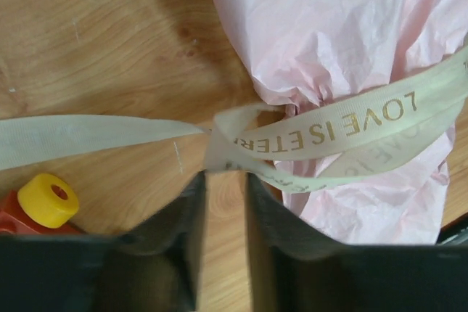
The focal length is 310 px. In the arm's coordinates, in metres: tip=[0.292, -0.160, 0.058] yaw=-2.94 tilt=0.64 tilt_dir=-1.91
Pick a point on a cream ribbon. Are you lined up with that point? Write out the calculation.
Cream ribbon: pixel (387, 122)
Where the gripper would land if lowered straight down: (197, 141)
Error right in the picture ≈ 0.077 m
Error up in the picture ≈ 0.024 m
Picture right, in the arm's axes = (cos(yaw), sin(yaw)) = (cos(-2.94), sin(-2.94)) = (-0.980, -0.200)
Picture up, in the arm's axes = (-sin(yaw), cos(yaw)) = (0.200, -0.980)
Move = error right * picture right + error up * picture up = 0.077 * (-0.980, -0.200) + 0.024 * (0.200, -0.980) = (-0.071, -0.039) m
Target = tip + move = (0.292, -0.160) + (-0.071, -0.039) = (0.221, -0.199) m
Length of the move = sqrt((-0.071)^2 + (-0.039)^2) = 0.081 m
Lined up (within 0.02 m)? 0.081 >= 0.02, so no
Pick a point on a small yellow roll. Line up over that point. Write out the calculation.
Small yellow roll: pixel (47, 196)
Where the gripper would land if lowered straight down: (197, 141)
Error right in the picture ≈ -0.081 m
Error up in the picture ≈ -0.010 m
Picture right, in the arm's axes = (cos(yaw), sin(yaw)) = (cos(-2.94), sin(-2.94)) = (-0.980, -0.200)
Picture up, in the arm's axes = (-sin(yaw), cos(yaw)) = (0.200, -0.980)
Move = error right * picture right + error up * picture up = -0.081 * (-0.980, -0.200) + (-0.010) * (0.200, -0.980) = (0.077, 0.026) m
Target = tip + move = (0.292, -0.160) + (0.077, 0.026) = (0.369, -0.134) m
Length of the move = sqrt(0.077^2 + 0.026^2) = 0.081 m
Lined up before moving (within 0.02 m)? 0.081 >= 0.02, so no
